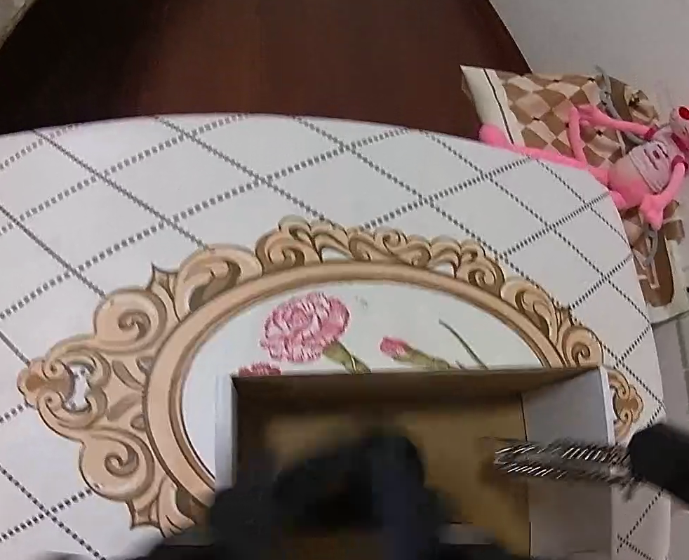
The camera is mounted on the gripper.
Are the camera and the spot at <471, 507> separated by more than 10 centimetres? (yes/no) Yes.
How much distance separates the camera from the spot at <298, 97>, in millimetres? Around 900 millimetres.
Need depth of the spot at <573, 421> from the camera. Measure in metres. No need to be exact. Around 0.19 metres.
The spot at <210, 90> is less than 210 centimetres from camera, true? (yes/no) Yes.
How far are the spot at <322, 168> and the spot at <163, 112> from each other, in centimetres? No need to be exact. Around 71 centimetres.
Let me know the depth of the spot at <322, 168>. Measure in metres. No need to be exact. Around 0.27 metres.
